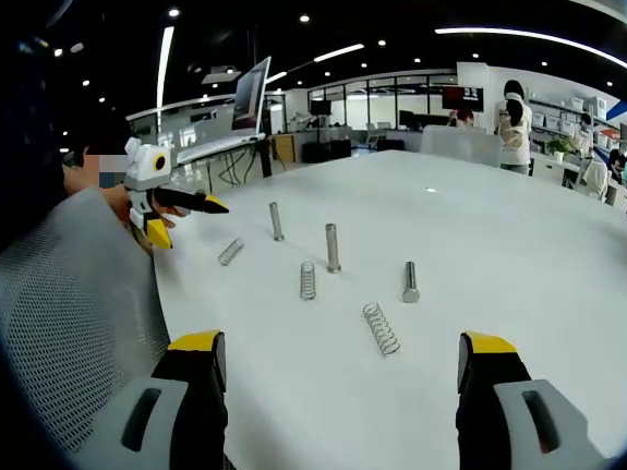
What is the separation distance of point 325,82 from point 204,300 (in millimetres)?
6456

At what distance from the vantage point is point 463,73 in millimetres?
3071

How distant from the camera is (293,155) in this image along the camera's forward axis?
5.073 metres

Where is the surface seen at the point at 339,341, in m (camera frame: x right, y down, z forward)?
(0.021, 0.090, 0.179)

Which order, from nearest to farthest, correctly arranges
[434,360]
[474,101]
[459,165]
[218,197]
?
[434,360] < [218,197] < [459,165] < [474,101]

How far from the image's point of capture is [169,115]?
434.1 centimetres

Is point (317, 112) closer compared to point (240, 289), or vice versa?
point (240, 289)

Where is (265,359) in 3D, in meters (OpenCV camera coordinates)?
(-0.042, 0.103, 0.170)

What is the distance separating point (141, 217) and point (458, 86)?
3.952 metres

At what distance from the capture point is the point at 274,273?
0.921 feet

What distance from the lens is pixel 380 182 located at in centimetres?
60.3

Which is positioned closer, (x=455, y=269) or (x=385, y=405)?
(x=385, y=405)

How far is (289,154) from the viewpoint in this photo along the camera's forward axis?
16.788 feet

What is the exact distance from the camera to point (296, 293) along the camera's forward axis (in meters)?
0.243

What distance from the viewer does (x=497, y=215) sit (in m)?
0.355

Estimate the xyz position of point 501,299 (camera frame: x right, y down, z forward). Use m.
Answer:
(0.195, 0.069, 0.178)

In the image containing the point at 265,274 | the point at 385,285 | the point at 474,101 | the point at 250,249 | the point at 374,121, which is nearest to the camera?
the point at 385,285

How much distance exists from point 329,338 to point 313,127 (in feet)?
18.856

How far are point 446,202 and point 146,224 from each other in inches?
21.29

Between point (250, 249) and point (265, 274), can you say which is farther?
point (250, 249)

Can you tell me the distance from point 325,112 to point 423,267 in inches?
198.59

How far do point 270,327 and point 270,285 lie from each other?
0.065 meters

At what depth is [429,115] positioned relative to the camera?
13.450 ft
